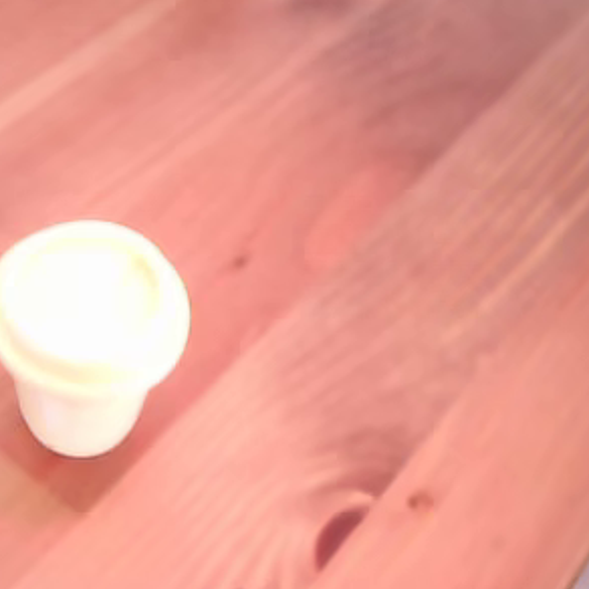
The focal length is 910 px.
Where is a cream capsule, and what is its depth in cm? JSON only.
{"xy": [85, 331], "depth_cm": 15.9}
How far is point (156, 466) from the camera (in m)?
0.195
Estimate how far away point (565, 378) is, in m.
0.223
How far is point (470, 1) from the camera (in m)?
0.285
